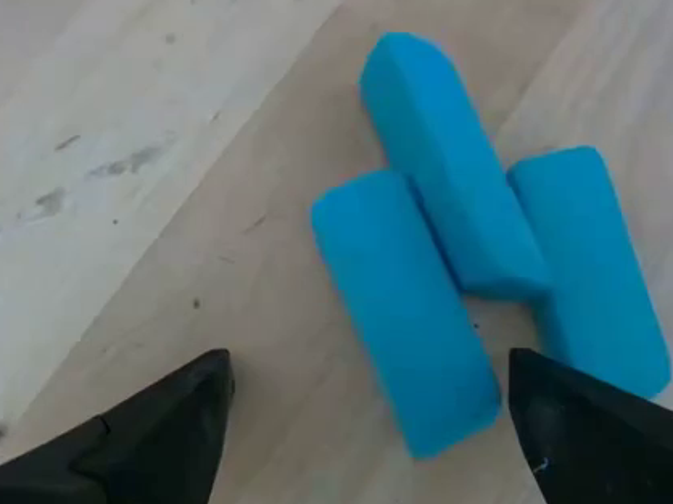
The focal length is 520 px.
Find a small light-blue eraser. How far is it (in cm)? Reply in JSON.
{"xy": [417, 102], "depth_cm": 10.1}
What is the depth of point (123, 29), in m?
0.117
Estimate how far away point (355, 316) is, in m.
0.100
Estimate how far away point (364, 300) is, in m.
0.100
